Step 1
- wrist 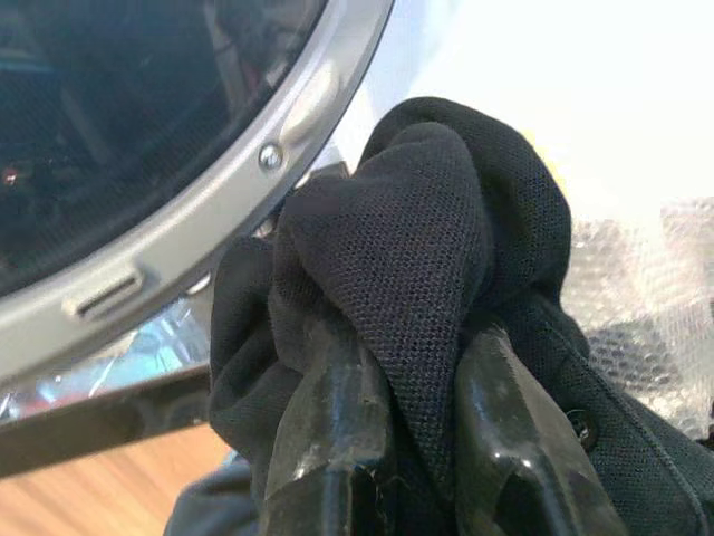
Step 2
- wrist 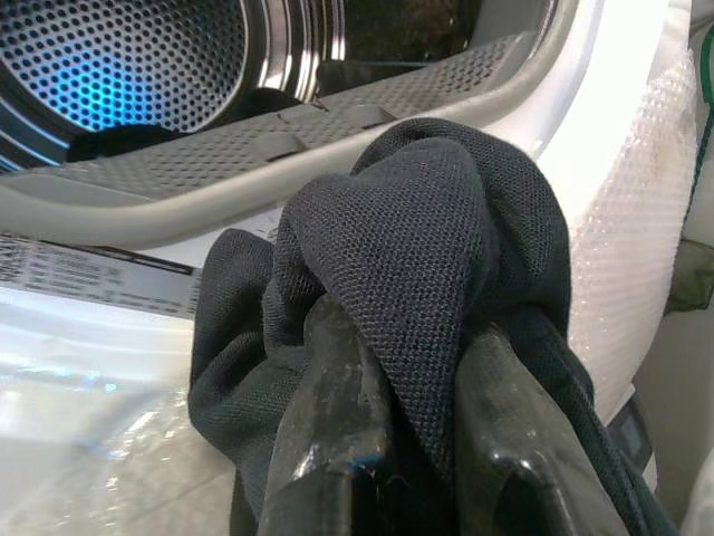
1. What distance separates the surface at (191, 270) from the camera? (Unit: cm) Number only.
18.5
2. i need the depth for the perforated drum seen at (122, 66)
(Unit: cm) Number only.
65.4
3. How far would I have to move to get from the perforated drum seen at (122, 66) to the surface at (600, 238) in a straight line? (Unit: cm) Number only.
68.6
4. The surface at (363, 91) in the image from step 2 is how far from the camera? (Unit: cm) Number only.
27.2
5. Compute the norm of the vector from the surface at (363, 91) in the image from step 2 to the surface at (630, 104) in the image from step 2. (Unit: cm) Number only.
17.1
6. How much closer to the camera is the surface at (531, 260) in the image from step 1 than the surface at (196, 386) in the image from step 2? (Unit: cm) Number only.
2.3
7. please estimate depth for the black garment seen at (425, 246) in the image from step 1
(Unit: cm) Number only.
7.3
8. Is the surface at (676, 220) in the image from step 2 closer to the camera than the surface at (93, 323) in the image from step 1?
No
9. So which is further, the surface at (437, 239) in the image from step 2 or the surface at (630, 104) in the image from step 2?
surface at (630, 104) in the image from step 2
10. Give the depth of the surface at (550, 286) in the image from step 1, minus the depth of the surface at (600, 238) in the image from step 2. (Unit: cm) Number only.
-16.9
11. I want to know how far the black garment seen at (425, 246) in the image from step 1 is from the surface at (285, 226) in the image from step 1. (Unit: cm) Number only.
3.1
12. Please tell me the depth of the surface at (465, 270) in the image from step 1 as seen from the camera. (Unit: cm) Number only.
7.5
